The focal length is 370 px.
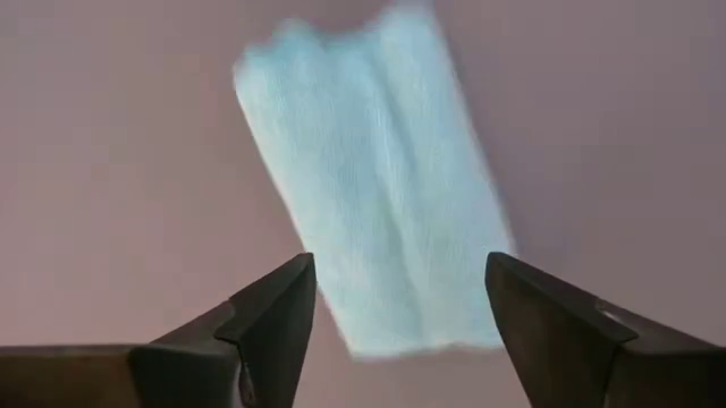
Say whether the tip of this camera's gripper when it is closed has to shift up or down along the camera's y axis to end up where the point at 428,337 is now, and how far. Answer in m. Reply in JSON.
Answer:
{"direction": "down", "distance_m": 0.054}

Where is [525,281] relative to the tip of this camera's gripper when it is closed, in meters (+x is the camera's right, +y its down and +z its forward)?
(0.027, -0.002, -0.026)

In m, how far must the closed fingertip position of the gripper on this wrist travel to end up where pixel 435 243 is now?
0.093

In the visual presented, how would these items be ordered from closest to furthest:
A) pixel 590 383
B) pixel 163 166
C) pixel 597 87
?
pixel 590 383
pixel 597 87
pixel 163 166

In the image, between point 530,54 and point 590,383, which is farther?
point 530,54

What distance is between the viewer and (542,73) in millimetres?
182

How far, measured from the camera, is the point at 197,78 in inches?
9.05

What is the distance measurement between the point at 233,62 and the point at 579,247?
222mm

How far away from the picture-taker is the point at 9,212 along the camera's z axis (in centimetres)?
27.9

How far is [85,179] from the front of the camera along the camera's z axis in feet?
0.848

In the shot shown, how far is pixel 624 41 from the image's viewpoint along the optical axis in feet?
0.564

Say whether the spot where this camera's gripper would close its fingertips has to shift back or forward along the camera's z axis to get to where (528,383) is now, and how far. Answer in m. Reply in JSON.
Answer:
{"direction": "back", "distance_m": 0.025}

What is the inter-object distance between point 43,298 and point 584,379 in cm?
35.8

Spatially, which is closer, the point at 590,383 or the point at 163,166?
the point at 590,383

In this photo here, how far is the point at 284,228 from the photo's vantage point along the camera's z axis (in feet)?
0.739

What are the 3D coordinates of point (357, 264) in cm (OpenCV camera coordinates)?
(-0.5, 3.2, 20.9)

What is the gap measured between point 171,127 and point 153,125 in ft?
0.047

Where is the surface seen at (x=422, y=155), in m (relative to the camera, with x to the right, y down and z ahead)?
(0.030, -0.028, 0.195)

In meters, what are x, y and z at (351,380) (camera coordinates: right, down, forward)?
(-0.009, 0.105, 0.223)

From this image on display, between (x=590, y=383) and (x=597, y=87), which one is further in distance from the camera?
(x=597, y=87)

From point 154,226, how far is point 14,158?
13.3 cm

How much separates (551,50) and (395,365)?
19.0 centimetres

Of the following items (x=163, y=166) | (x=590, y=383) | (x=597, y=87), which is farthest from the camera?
(x=163, y=166)

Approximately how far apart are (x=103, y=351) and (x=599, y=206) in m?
0.204

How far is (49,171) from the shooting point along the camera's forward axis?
266 mm

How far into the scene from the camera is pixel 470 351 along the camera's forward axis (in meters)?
0.205

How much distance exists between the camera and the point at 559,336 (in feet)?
0.234
